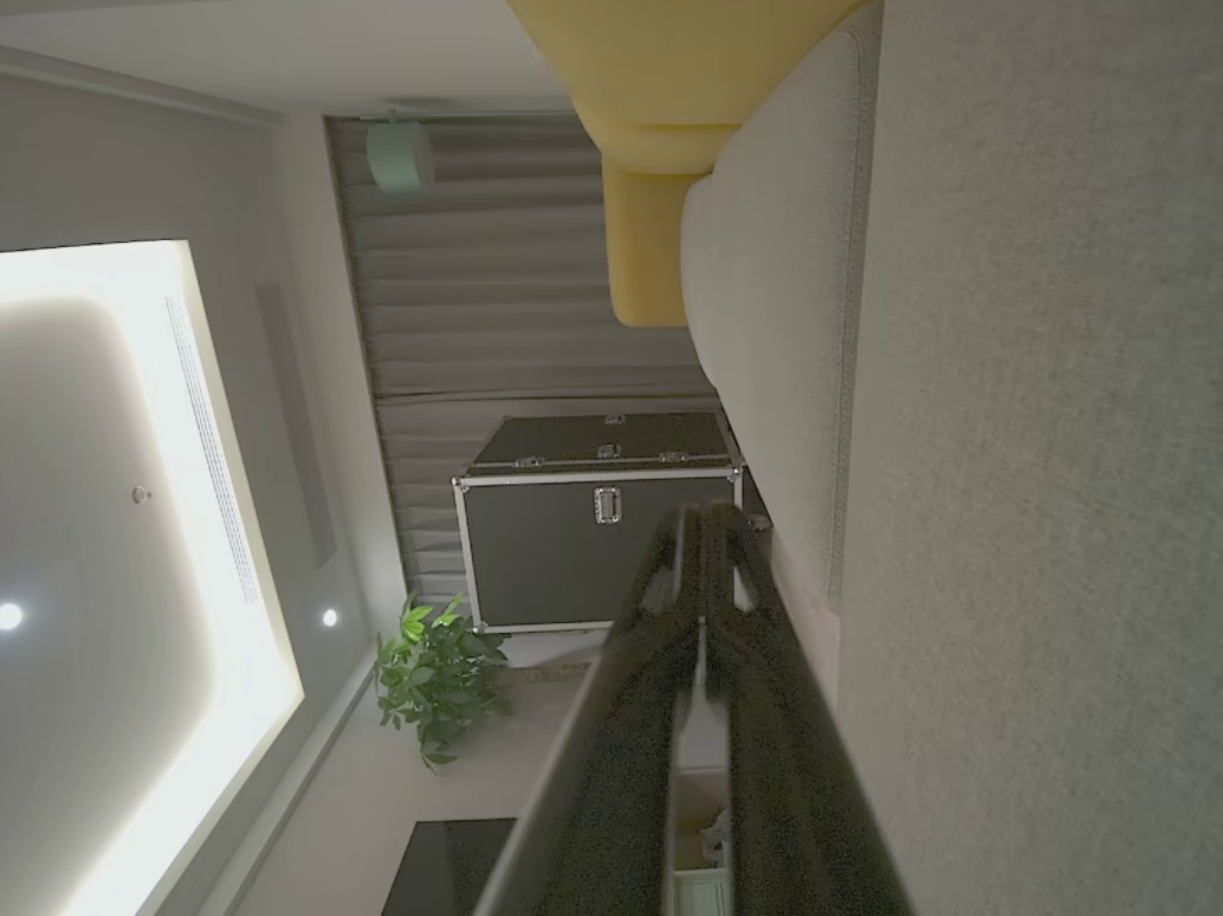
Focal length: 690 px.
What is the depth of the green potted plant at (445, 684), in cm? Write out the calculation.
Physical span ≈ 62.4 cm
Endpoints: (394, 635), (483, 719)
Span in pixels = √((483 − 394)² + (719 − 635)²) = 122 px
Distance from the camera = focal length × physical span ÷ span in pixels = 690 × 62.4 ÷ 122 = 352.9 cm
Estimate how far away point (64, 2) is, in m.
1.494
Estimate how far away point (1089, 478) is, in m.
0.174
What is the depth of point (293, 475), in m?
3.437
